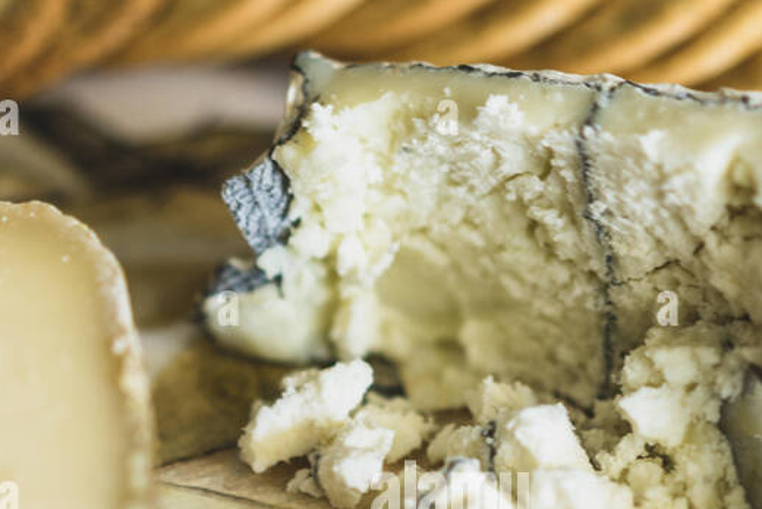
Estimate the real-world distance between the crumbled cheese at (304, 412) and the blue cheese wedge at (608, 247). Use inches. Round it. My estimate is 2 inches.
